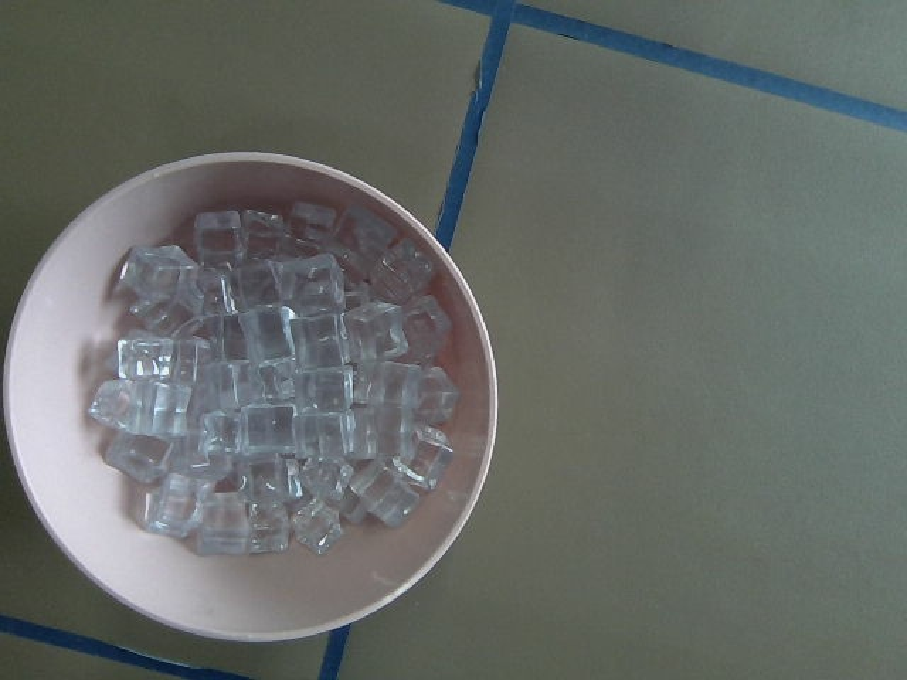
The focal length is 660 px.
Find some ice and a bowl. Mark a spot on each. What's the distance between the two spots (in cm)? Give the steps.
Ice: at (376, 322), depth ≈ 30.1 cm
Bowl: at (298, 594), depth ≈ 30.4 cm
Difference in the image plane ≈ 13.2 cm
Depth difference = 30.4 - 30.1 = 0.3 cm
Distance = sqrt(difference in the image plane^2 + depth difference^2) = sqrt(13.2^2 + 0.3^2) = 13.2 cm
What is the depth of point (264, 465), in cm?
31.4
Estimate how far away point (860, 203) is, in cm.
35.6
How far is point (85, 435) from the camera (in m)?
0.30
